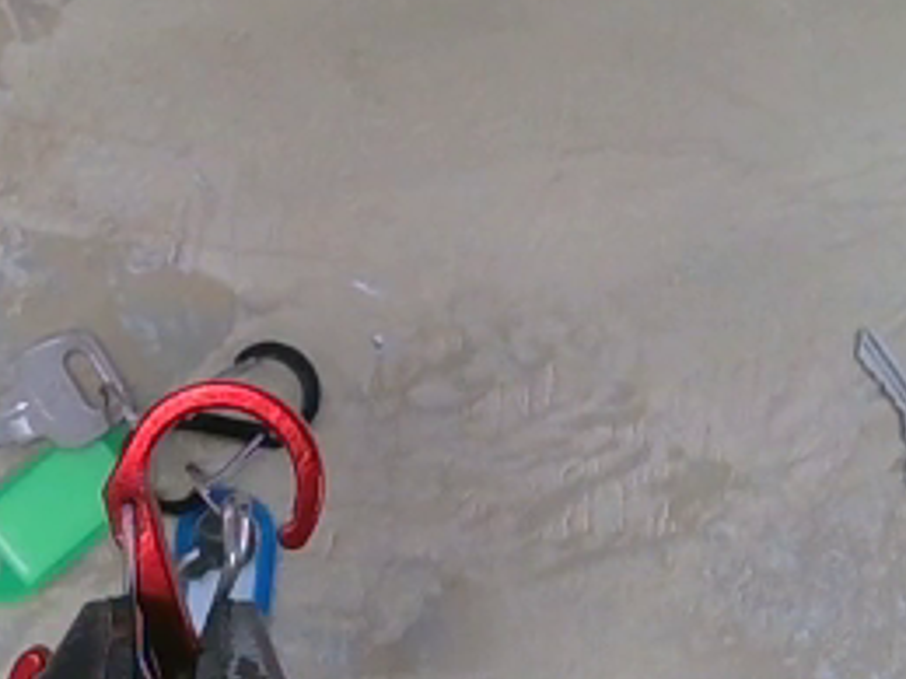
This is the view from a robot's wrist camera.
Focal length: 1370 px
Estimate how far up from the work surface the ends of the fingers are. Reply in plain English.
The tool tip's height over the work surface is 14.3 centimeters.
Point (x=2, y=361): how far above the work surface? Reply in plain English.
Relative to the work surface, the height of point (x=2, y=361) is 0.0 centimeters.
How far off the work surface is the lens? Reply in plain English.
The lens's height over the work surface is 29.0 centimeters.
